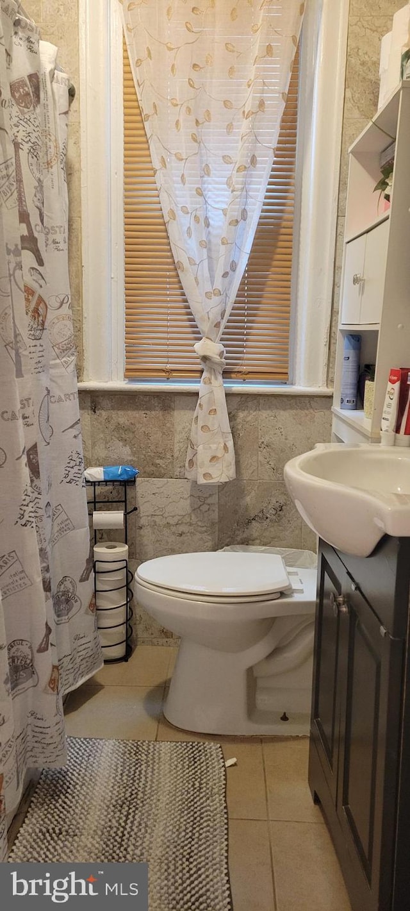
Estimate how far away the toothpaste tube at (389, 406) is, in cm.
170.2
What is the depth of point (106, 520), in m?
2.436
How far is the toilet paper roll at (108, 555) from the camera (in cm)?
244.3
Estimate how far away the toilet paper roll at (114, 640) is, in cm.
249.4
